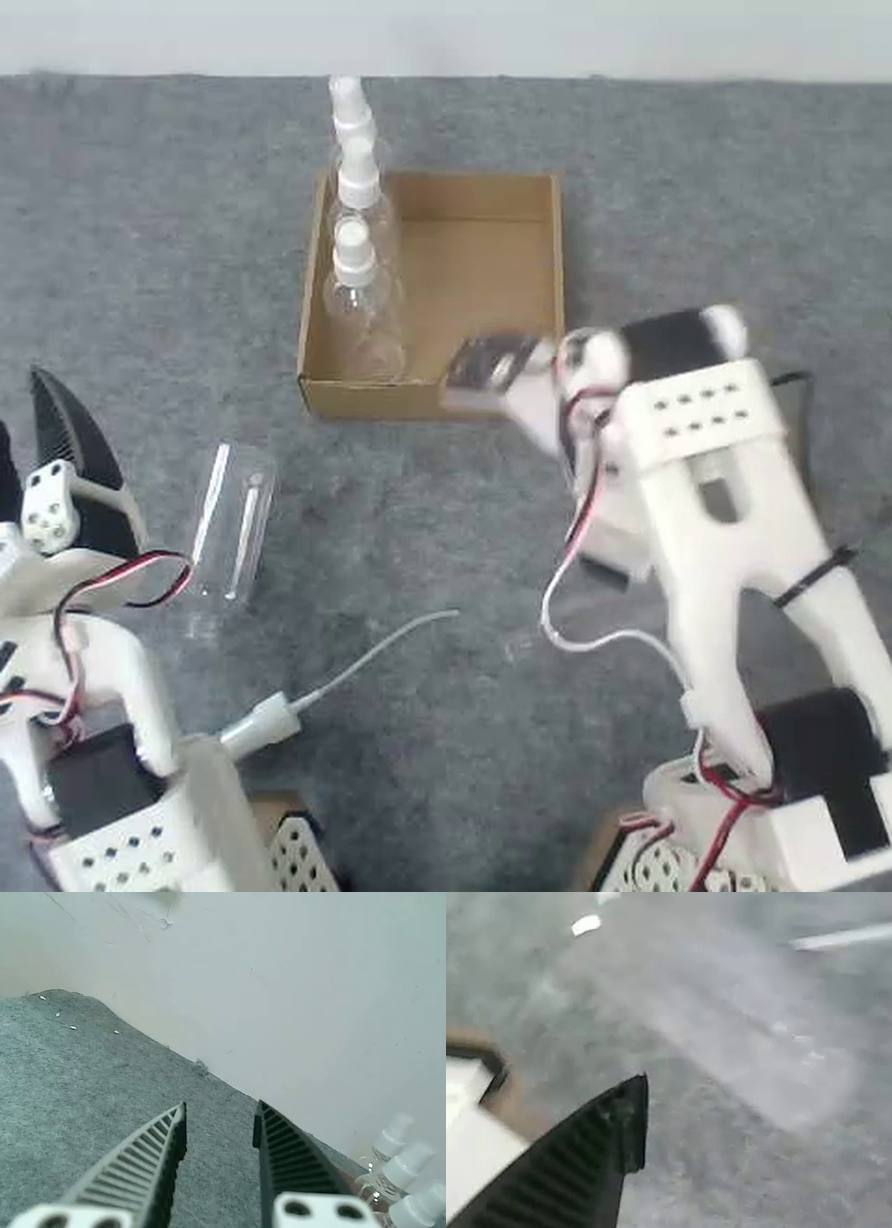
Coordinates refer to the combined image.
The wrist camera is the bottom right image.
The bottle at pixel x=711, y=995 appears at a camera distance of 20.4 centimeters.
With point x=817, y=987 set to zero depth, point x=758, y=1203 sits at 6.2 centimeters.
Of point x=711, y=1102 and point x=858, y=1018, the one in front from the camera's view is point x=858, y=1018.
Measured in 3D, the distance from the bottle at pixel x=711, y=995 to point x=670, y=1095 is 4.8 centimeters.
